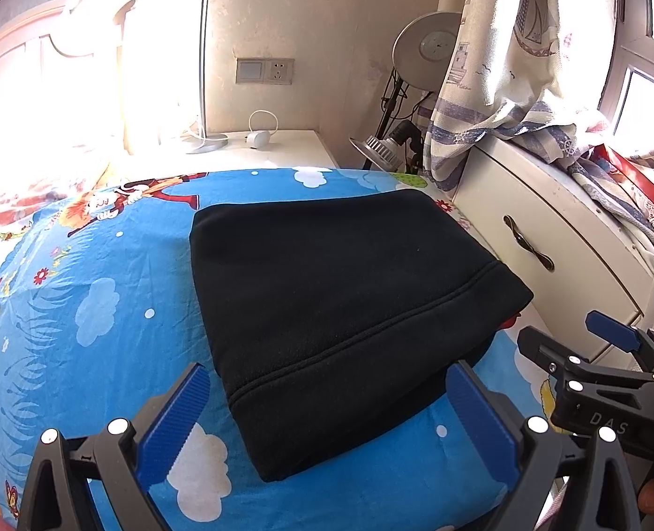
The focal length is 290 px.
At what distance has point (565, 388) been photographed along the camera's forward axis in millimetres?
91

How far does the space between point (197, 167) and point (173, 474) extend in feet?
2.064

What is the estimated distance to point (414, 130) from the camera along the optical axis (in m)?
0.662

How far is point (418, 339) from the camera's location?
211 millimetres

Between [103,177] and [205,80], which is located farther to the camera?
[205,80]

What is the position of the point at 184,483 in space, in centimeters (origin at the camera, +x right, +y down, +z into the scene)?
(-11.4, 17.1, 16.0)

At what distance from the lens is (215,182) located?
1.605ft

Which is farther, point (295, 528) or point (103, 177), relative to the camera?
point (103, 177)

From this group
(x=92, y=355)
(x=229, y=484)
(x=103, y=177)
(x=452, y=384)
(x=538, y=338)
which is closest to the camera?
(x=452, y=384)

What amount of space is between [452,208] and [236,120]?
693 mm

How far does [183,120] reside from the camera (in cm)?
75.1

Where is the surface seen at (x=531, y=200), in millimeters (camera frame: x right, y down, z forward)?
(316, -107, 360)

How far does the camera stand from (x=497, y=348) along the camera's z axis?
0.971 ft

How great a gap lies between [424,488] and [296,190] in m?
0.466

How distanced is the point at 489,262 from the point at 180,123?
916 millimetres

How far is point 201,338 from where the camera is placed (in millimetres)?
263

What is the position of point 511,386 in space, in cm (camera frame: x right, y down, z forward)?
(21.1, 13.4, 25.8)

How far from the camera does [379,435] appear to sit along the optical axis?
20.5cm

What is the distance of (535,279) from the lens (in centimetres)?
36.4

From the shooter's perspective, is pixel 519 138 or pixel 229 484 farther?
pixel 519 138

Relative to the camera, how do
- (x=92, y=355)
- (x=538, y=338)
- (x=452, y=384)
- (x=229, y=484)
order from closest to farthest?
(x=452, y=384), (x=538, y=338), (x=229, y=484), (x=92, y=355)

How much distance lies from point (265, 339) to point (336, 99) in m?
0.861

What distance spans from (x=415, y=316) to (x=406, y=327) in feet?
0.053
